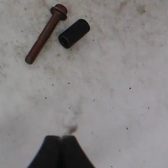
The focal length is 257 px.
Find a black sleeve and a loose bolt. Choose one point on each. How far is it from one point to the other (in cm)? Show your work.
Black sleeve: at (74, 33), depth ≈ 27.8 cm
Loose bolt: at (45, 32), depth ≈ 27.5 cm
Difference in the image plane ≈ 3.1 cm
Depth difference = 27.8 - 27.5 = 0.3 cm
Straight-line distance = √(difference in the image plane² + depth difference²) = √(3.1² + 0.3²) = 3.1 cm
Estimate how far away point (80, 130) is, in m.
0.27
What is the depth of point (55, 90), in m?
0.27
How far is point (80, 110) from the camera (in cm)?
27.6
